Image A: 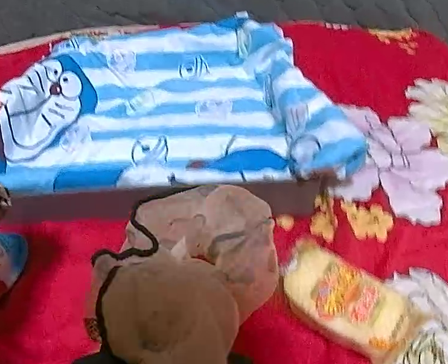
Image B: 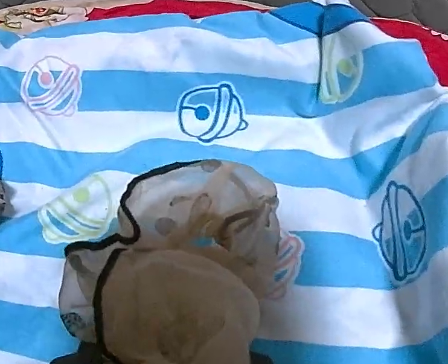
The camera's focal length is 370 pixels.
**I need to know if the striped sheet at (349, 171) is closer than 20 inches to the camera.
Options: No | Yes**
Yes

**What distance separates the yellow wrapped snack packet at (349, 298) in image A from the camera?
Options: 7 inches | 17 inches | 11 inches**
7 inches

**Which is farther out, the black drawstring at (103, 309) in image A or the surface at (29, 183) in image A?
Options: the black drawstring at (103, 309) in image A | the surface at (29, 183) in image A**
the surface at (29, 183) in image A

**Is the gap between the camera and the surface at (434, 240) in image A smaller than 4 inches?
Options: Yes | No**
No

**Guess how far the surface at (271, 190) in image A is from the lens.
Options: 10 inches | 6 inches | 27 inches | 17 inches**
10 inches

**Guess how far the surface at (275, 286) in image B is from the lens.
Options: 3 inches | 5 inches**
5 inches

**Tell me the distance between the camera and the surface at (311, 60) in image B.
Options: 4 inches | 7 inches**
7 inches

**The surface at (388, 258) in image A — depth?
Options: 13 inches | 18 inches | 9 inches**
9 inches

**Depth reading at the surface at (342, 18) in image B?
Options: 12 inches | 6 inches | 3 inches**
6 inches

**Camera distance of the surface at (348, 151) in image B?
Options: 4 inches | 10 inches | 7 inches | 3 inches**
7 inches

